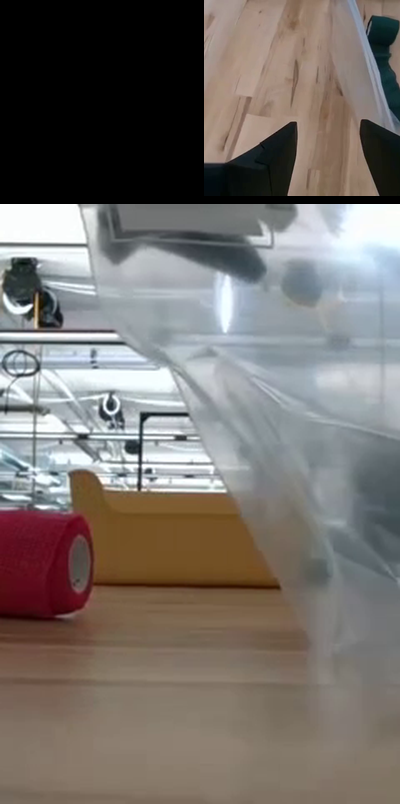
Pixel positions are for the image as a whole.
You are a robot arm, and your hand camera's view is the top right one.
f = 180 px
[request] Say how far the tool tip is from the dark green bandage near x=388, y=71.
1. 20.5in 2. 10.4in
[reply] 2.
